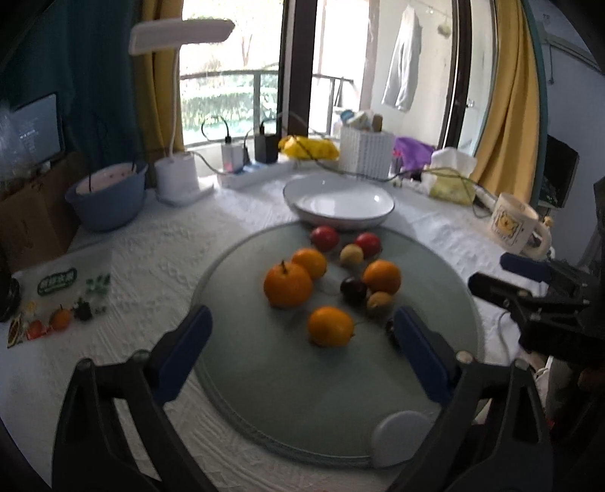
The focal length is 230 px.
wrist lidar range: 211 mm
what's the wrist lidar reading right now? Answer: 211 mm
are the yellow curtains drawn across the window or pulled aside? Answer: pulled aside
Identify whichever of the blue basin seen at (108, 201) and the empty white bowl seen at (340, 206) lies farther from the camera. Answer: the empty white bowl
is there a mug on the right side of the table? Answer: Yes, there's a light-coloured mug with a picture on it on the right.
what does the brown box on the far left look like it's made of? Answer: cardboard
